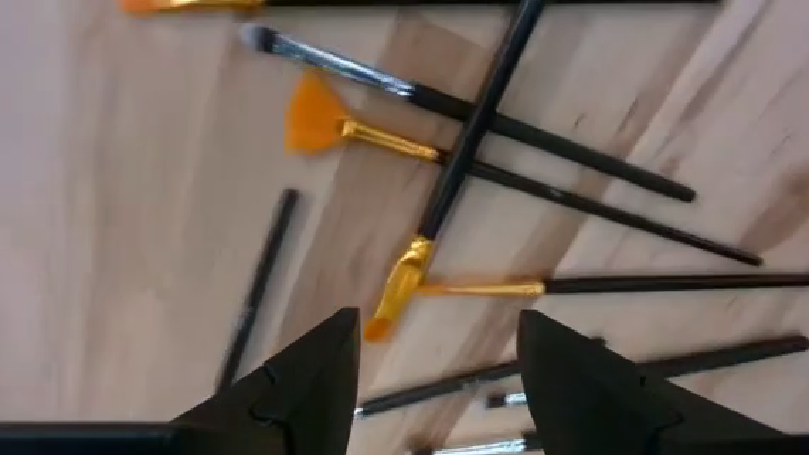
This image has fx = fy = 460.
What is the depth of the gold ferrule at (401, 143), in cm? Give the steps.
Physical span ≈ 3.2 cm
Edges: (342, 126), (440, 154)
Span in the image = √((440 − 342)² + (154 − 126)²) = 102 px
Distance from the camera = focal length × physical span ÷ span in the image = 460 × 3.2 ÷ 102 = 14.4 cm
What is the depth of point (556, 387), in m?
0.085
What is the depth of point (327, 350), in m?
0.083
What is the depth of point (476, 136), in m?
0.141
